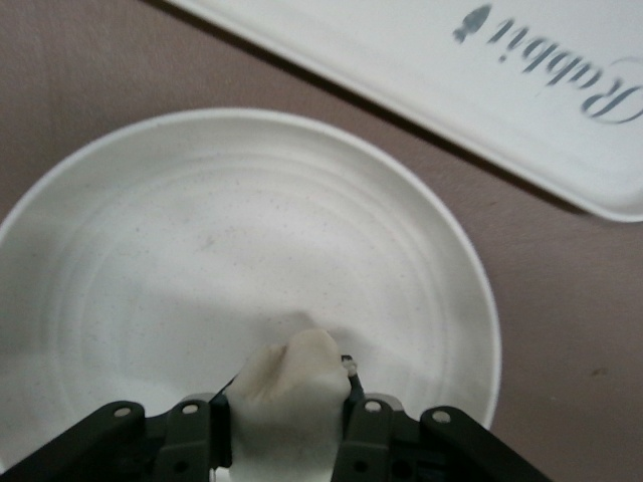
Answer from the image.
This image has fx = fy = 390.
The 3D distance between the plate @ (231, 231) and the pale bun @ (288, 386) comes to seven centimetres.
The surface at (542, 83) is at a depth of fifteen centimetres.
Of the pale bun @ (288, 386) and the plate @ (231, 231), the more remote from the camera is the plate.
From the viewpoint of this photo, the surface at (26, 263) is sixteen centimetres away.
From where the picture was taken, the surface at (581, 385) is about eighteen centimetres away.
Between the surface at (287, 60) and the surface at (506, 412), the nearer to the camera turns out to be the surface at (287, 60).
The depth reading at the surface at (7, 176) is fifteen centimetres.
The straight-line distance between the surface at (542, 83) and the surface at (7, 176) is twenty-one centimetres.
